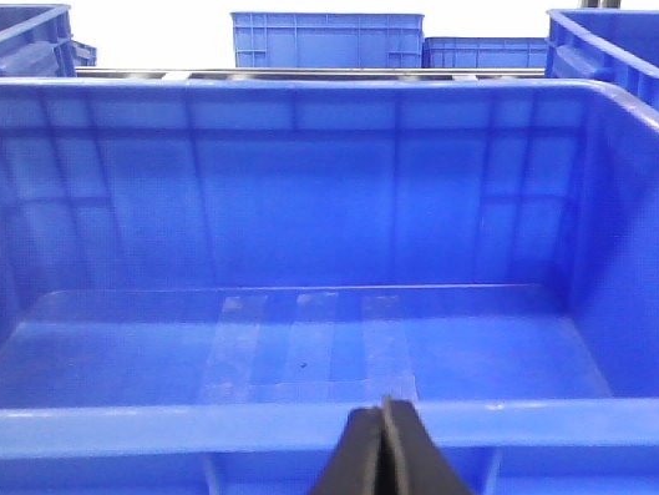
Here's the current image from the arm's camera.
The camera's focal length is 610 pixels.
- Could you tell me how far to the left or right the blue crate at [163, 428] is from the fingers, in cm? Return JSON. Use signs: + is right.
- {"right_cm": -5.2}
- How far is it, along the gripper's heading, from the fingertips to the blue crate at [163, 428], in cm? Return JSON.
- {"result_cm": 2.8}
